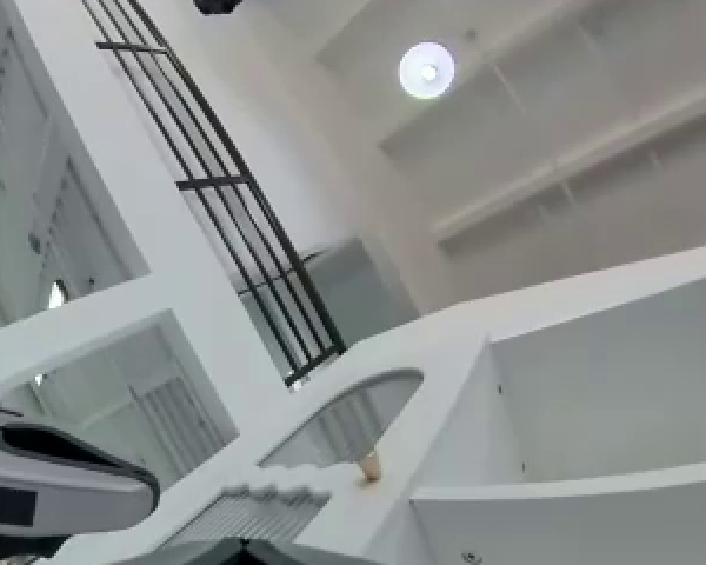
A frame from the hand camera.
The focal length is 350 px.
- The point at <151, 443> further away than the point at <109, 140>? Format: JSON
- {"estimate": true}
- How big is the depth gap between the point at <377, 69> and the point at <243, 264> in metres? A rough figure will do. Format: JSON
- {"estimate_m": 1.5}
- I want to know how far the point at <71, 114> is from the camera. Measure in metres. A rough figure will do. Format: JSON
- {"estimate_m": 1.7}
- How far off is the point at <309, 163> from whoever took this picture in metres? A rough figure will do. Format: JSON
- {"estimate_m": 3.7}
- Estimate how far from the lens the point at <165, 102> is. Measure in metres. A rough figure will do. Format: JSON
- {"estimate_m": 2.5}
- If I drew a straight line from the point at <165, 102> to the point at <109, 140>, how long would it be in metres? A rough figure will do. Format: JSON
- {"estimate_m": 0.9}
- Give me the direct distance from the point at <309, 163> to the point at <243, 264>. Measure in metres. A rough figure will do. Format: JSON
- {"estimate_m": 1.7}
